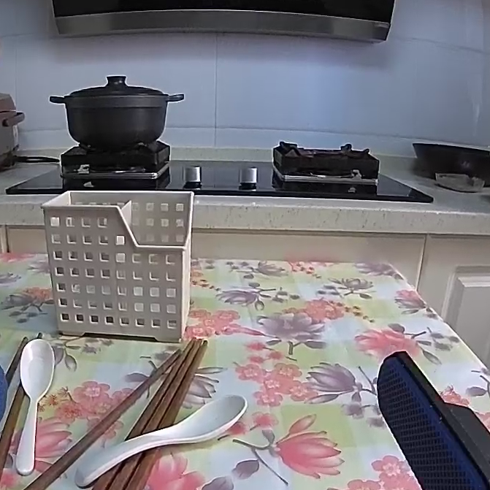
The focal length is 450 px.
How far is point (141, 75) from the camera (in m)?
1.229
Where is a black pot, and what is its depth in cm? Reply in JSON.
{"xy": [110, 116], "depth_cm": 90.1}
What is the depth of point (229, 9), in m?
1.058
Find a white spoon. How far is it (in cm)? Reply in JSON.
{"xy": [216, 416], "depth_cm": 33.6}
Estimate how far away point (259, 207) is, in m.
0.696
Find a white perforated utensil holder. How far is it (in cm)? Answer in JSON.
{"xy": [118, 248], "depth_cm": 44.6}
